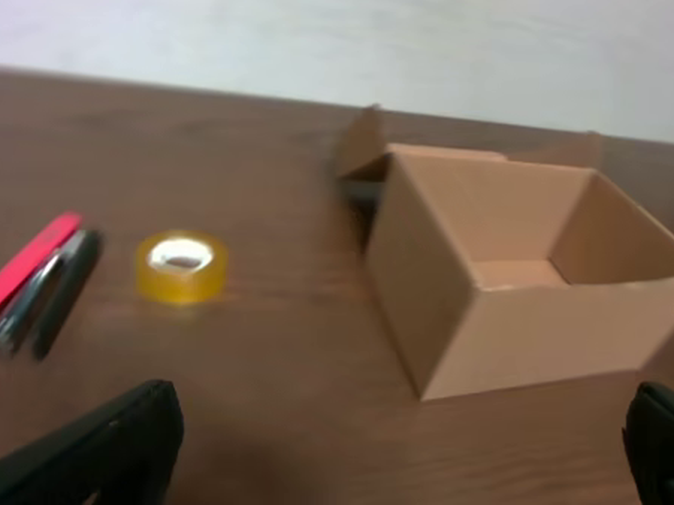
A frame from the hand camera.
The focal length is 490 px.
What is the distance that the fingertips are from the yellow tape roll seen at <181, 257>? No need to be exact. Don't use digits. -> eleven inches
